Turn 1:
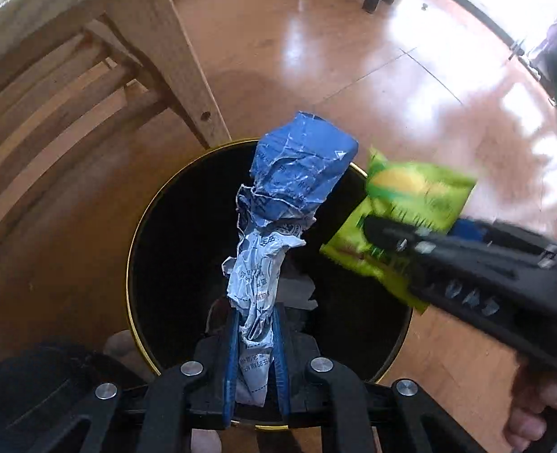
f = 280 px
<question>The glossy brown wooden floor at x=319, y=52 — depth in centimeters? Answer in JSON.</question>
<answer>{"answer_cm": 73.0}</answer>
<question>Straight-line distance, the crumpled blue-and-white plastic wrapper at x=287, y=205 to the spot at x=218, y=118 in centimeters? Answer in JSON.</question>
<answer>{"answer_cm": 27.5}</answer>
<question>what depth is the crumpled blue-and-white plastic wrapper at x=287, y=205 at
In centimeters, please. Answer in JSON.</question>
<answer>{"answer_cm": 10.1}</answer>
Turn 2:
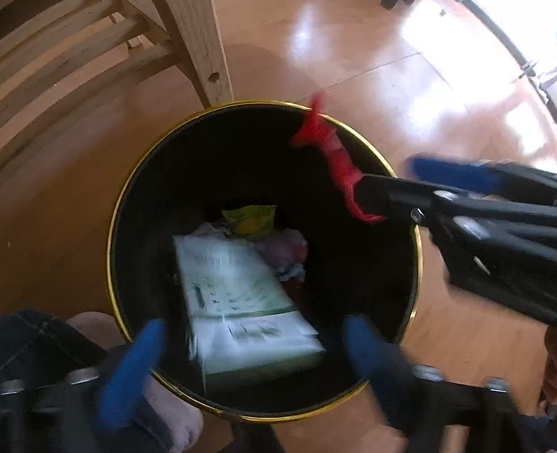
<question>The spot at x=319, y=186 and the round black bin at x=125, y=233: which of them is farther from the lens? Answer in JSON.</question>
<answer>{"answer": "spot at x=319, y=186"}</answer>
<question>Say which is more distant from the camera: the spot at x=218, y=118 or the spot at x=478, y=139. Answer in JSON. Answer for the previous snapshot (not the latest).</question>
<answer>{"answer": "spot at x=478, y=139"}</answer>
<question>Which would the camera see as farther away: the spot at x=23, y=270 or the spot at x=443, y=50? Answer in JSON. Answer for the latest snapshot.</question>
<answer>{"answer": "spot at x=443, y=50"}</answer>
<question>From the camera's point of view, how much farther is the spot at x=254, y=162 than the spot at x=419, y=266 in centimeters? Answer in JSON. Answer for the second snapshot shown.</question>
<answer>{"answer_cm": 6.2}</answer>
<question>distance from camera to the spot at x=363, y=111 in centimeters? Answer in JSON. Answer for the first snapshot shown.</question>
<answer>{"answer_cm": 66.7}</answer>
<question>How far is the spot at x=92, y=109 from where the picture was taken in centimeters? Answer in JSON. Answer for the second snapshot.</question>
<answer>{"answer_cm": 22.2}</answer>
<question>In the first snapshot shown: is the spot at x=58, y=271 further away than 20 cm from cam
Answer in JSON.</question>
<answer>{"answer": true}</answer>
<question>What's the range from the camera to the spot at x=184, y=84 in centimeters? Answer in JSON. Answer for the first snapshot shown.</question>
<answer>{"answer_cm": 23.7}</answer>
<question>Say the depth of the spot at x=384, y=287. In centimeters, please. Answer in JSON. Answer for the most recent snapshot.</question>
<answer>{"answer_cm": 25.5}</answer>
